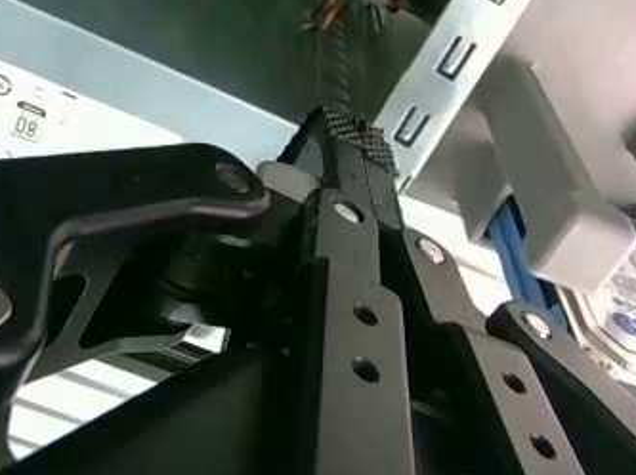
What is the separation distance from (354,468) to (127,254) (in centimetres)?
4.4

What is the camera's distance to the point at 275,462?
7.6 centimetres

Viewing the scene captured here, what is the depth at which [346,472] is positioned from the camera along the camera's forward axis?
6.9 cm

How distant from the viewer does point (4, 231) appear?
0.080 metres

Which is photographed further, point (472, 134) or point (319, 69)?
point (472, 134)

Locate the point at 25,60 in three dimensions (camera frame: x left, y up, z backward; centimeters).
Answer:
(8.1, 4.9, -20.5)

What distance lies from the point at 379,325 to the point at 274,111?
132 millimetres

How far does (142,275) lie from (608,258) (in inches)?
7.69

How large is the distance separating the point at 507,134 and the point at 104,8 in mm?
191

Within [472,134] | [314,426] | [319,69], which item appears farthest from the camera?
[472,134]

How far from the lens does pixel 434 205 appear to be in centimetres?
41.2

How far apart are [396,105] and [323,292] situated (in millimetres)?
114

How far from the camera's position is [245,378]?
0.282 feet

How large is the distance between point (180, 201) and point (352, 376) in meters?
0.035

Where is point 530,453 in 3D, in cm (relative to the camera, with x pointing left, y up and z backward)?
(-2.3, -2.3, -8.3)

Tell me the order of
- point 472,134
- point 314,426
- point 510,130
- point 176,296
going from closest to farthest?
point 314,426, point 176,296, point 510,130, point 472,134

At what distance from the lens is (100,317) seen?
0.103 metres

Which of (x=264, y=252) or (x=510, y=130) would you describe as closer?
(x=264, y=252)

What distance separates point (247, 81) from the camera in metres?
0.222

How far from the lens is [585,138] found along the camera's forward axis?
1.265ft

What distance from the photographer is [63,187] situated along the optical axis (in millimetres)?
91

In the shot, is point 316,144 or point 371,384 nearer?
point 371,384

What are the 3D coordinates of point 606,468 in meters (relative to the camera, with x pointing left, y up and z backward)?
(-0.038, -0.030, -0.102)
